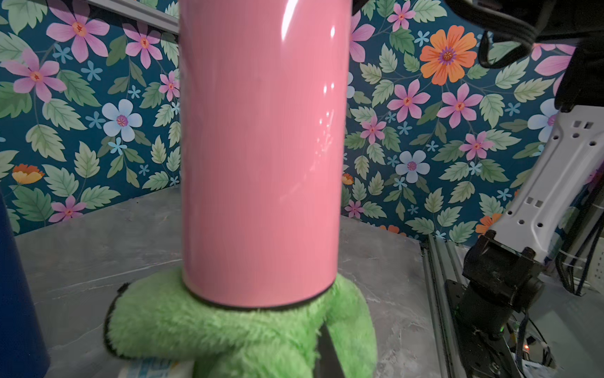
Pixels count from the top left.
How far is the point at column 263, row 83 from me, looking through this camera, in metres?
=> 0.062 metres
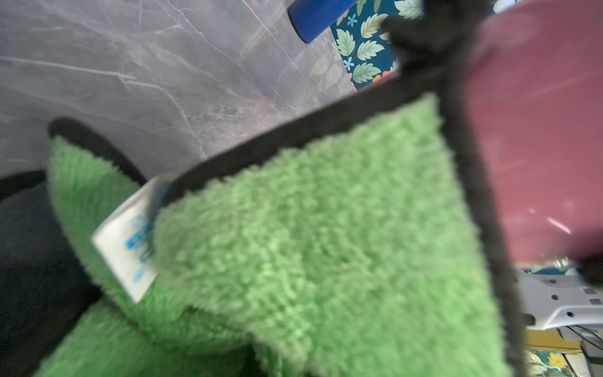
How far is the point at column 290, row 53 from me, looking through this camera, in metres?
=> 0.325 metres
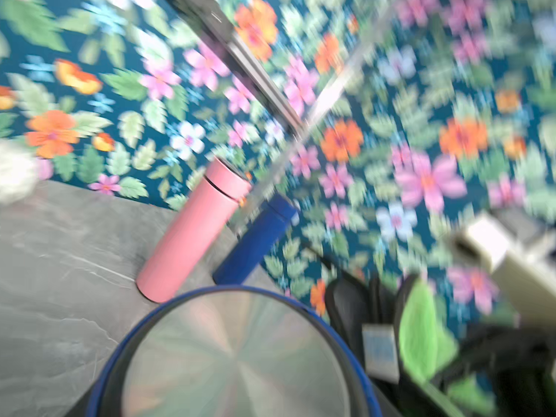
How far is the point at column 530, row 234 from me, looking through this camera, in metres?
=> 0.202 metres
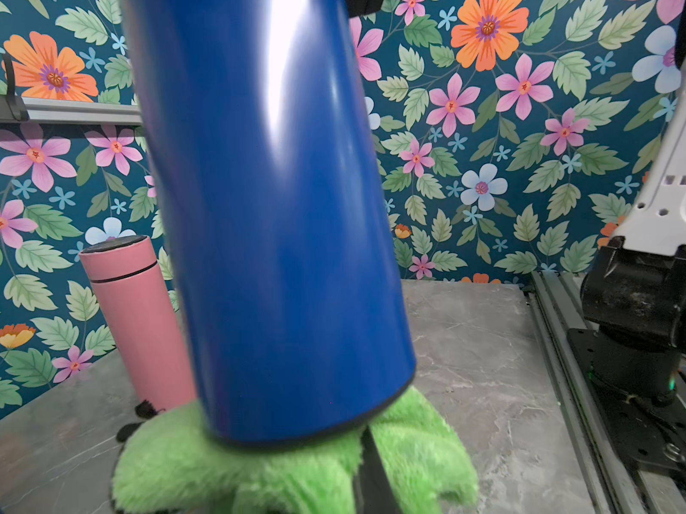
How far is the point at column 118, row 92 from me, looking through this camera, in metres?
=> 0.542 metres
